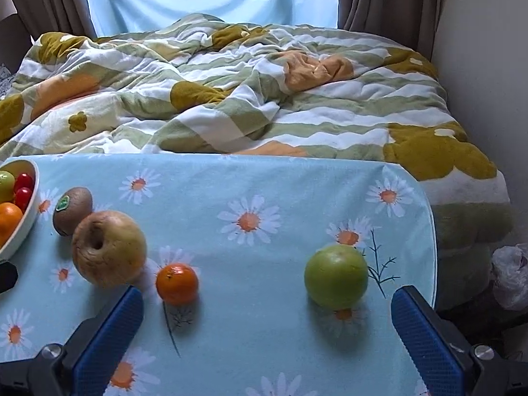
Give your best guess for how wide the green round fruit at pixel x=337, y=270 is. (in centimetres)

Maybe 5.0 cm.

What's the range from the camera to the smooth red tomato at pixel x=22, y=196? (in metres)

Around 0.299 m.

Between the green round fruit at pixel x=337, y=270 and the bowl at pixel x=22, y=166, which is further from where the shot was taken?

I think the bowl.

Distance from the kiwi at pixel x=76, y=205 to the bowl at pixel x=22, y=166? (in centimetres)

It's about 18.3 cm.

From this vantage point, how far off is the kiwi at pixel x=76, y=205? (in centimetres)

28.1 cm or so.

